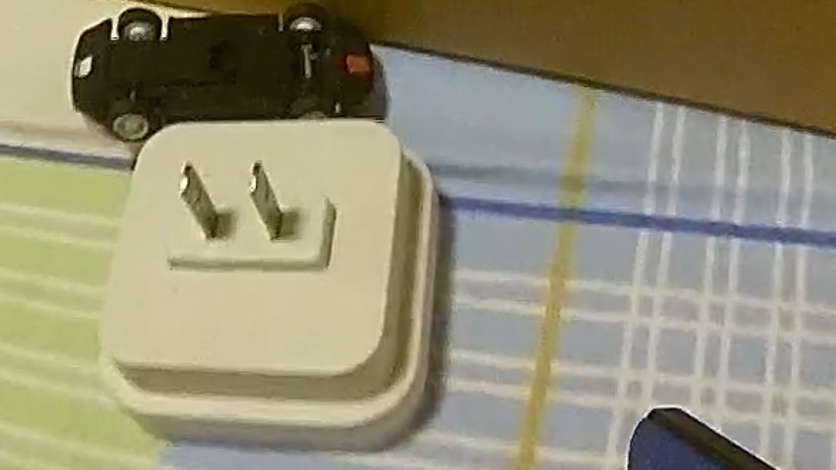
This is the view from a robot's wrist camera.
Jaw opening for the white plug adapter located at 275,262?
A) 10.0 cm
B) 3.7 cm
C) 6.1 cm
C)
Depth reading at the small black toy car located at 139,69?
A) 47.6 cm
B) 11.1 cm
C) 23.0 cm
C)
